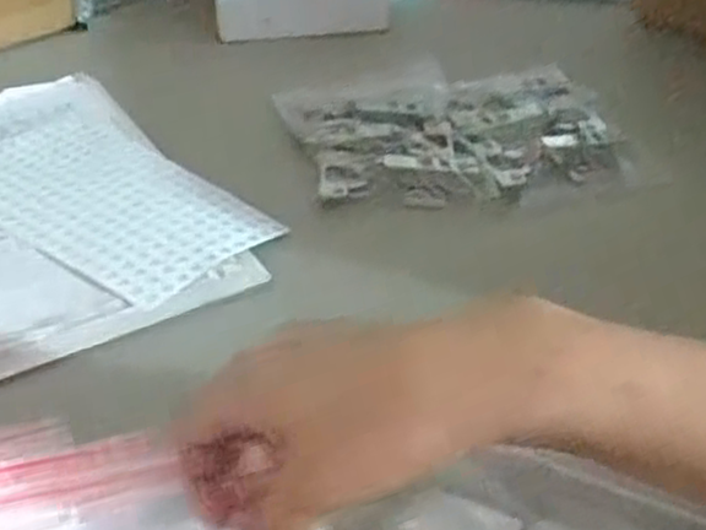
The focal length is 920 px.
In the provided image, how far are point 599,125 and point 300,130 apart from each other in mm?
225

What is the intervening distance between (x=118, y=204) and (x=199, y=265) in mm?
93

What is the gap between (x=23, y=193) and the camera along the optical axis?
2.040ft

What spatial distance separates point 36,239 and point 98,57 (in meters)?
0.318

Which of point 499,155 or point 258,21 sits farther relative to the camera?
point 258,21

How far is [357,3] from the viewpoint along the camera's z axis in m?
0.829

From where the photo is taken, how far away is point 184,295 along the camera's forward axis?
0.529 metres

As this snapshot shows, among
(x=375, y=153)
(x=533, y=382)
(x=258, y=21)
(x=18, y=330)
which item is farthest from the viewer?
(x=258, y=21)

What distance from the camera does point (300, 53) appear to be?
2.714 ft

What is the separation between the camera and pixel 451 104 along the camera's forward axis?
2.352 feet

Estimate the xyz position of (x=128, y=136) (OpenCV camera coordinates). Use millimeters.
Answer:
(-169, -96, 685)

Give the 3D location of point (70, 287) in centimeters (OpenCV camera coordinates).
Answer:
(-16.7, 1.3, 53.8)

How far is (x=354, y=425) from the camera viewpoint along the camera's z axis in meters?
0.313

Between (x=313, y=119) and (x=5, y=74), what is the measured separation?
306 mm

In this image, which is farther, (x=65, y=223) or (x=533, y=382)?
(x=65, y=223)

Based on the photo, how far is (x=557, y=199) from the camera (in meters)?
0.657

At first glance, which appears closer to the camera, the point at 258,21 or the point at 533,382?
the point at 533,382

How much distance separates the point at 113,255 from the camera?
1.834ft

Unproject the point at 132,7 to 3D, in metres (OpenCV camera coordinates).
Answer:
(-0.223, -0.260, 0.924)

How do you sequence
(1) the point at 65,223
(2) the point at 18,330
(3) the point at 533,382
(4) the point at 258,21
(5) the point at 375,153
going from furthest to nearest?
(4) the point at 258,21
(5) the point at 375,153
(1) the point at 65,223
(2) the point at 18,330
(3) the point at 533,382

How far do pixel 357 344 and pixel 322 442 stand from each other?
3.6 centimetres

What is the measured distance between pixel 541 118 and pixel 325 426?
0.442 meters

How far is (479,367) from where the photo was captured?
299 mm
